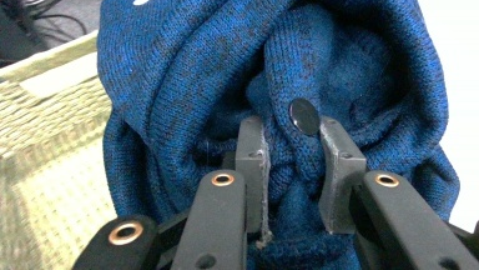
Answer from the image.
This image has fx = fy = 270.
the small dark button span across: 14 millimetres.
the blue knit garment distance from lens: 92 millimetres.
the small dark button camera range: 93 millimetres.
